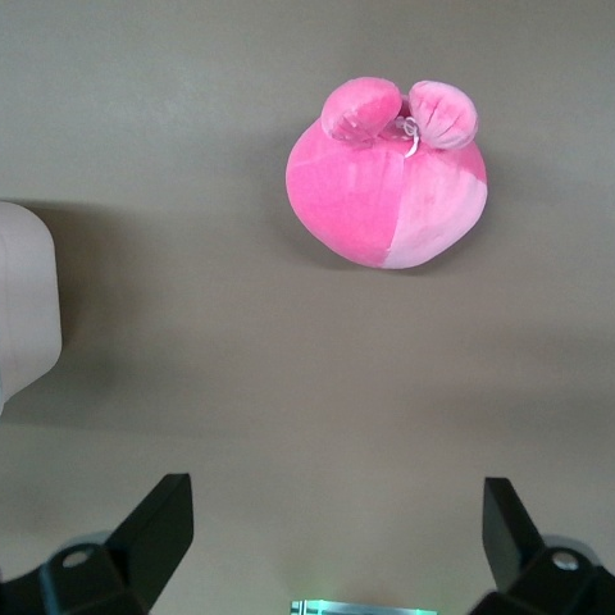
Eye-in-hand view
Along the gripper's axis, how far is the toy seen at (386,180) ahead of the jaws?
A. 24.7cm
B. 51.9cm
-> A. 24.7cm
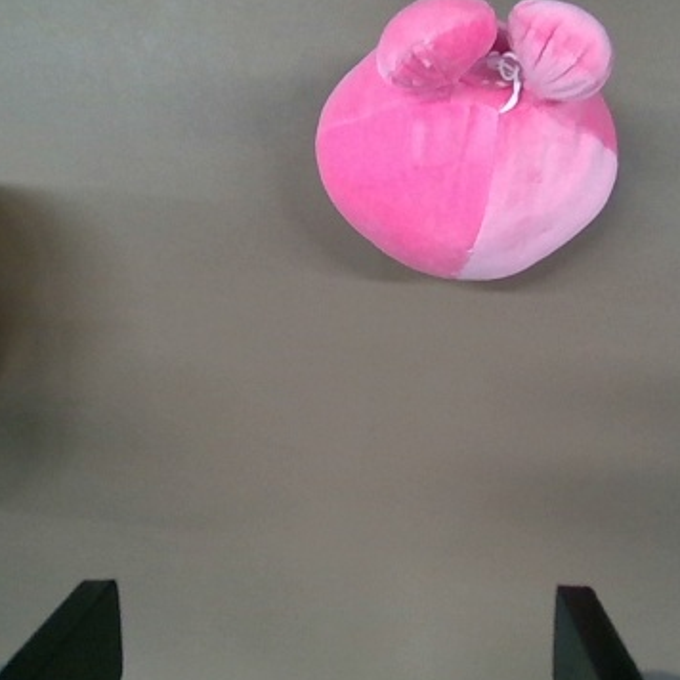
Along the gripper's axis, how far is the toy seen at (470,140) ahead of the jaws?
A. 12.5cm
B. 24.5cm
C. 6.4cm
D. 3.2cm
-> B. 24.5cm
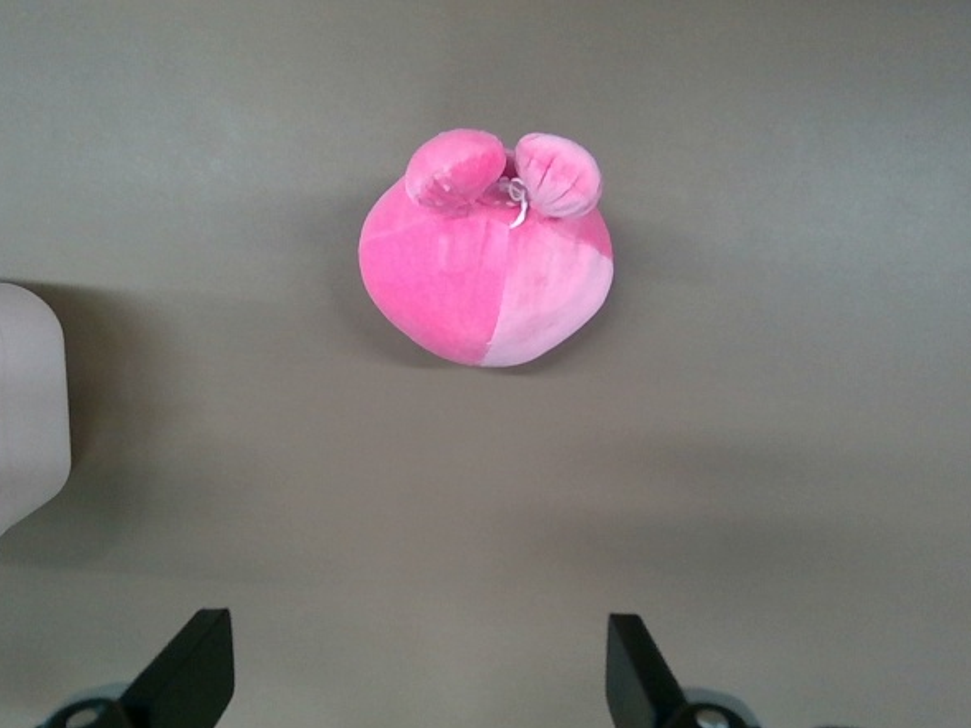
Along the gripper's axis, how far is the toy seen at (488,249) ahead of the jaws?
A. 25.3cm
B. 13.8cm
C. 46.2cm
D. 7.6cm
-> A. 25.3cm
